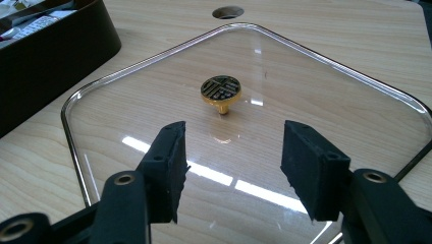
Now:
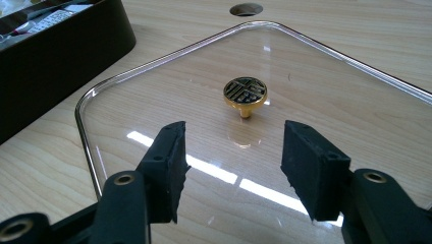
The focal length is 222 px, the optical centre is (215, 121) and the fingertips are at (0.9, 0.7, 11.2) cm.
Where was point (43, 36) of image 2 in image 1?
[27, 41]
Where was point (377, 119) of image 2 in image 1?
[343, 111]
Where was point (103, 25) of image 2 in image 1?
[87, 30]
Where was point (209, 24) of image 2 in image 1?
[192, 27]
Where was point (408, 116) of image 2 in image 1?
[371, 108]
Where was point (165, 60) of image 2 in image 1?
[149, 62]
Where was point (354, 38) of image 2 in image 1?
[327, 37]
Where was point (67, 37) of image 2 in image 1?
[52, 42]
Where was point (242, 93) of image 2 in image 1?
[218, 90]
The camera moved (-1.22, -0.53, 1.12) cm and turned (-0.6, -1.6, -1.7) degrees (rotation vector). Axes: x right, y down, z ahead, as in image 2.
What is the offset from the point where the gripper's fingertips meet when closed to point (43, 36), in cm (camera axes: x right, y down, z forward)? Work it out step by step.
Match in image 1: (27, 41)
Lens distortion: small
With the camera's turn undone = (27, 41) rotated by (0.6, 1.6, 1.7) degrees = (39, 35)
Parallax in x = 39 - 43 = -4 px, too small to triangulate
Depth by eye ≈ 19.6 cm
Right of the camera ≈ -15.4 cm
Down from the camera ≈ -7.7 cm
From the fingertips = (right, down, depth) - fingertips = (-15.4, -7.7, 19.6) - (0.9, 0.7, 11.2) = (-16.3, -8.4, 8.4) cm
Is that point where the fingertips would close? no
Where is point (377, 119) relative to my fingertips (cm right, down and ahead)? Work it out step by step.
Match in image 1: (343, 111)
Lens distortion: small
With the camera's turn undone = (343, 111) rotated by (0.6, 1.6, 1.7) degrees = (352, 112)
Parallax in x = 352 - 377 = -25 px
Pixels from centre = 352 - 215 = 137 px
Depth = (focal length × move right - pixels from centre × move ahead) / parallax = (222 × (-1.22) - 137 × 1.12) / (-25) = (-270.84 - 153.44) / (-25) = -424.28 / (-25) = 17.0 cm
Right of the camera = (x - centre x) × depth / focal length = (377 - 215) × 17.0 / 222 = 12.4 cm
Down from the camera = (y - centre y) × depth / focal length = (119 - 121) × 17.0 / 222 = -0.2 cm
From the fingertips = (right, down, depth) - fingertips = (12.4, -0.2, 17.0) - (0.9, 0.7, 11.2) = (11.5, -0.9, 5.8) cm
Is that point where the fingertips would close? no
